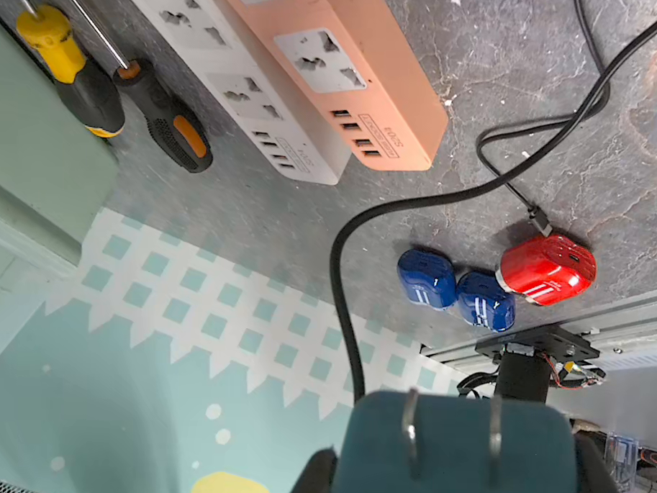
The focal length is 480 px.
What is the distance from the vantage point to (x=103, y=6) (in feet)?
1.06

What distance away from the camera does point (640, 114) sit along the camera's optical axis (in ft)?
0.64

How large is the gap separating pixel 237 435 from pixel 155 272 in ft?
0.89

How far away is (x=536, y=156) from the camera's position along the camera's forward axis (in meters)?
0.25

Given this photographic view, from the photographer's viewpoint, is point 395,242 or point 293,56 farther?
point 395,242

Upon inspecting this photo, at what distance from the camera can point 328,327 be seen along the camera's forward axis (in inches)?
34.18

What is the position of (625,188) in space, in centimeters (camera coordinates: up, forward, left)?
(3.1, 24.3, -16.8)

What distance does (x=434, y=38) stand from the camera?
0.22 meters

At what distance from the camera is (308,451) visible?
2.687 feet

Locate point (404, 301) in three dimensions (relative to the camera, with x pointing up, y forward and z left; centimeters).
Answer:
(-6.5, 62.4, -10.0)

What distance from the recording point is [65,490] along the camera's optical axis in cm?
77.7

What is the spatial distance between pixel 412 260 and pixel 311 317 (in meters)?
0.45

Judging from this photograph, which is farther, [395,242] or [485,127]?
[395,242]

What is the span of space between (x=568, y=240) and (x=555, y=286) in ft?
0.10

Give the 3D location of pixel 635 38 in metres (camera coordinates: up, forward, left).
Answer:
(0.078, 0.167, -0.122)

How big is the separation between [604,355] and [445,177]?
331 mm

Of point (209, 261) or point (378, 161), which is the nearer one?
point (378, 161)

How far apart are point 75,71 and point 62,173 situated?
0.431 feet

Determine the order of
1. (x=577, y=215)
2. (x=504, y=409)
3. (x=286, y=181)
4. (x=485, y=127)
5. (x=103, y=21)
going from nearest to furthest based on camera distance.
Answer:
(x=504, y=409)
(x=485, y=127)
(x=577, y=215)
(x=103, y=21)
(x=286, y=181)

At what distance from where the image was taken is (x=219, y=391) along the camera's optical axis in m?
0.83

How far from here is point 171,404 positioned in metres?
0.81

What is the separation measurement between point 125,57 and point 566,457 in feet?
1.15

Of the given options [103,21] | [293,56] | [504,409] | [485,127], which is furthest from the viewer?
[103,21]
